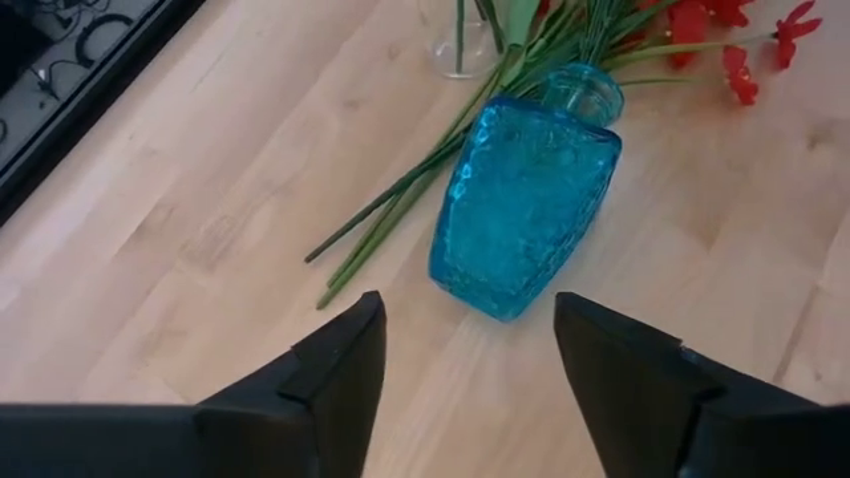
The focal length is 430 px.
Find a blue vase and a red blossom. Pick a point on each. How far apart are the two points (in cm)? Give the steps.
Blue vase: at (526, 190), depth ≈ 18.8 cm
Red blossom: at (745, 86), depth ≈ 24.2 cm
Difference across the image ≈ 15.3 cm
Depth difference = 24.2 − 18.8 = 5.4 cm
Straight-line distance = √(difference across the image² + depth difference²) = √(15.3² + 5.4²) = 16.2 cm
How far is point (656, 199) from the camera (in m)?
0.241
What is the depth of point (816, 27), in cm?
25.2
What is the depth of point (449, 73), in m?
0.302
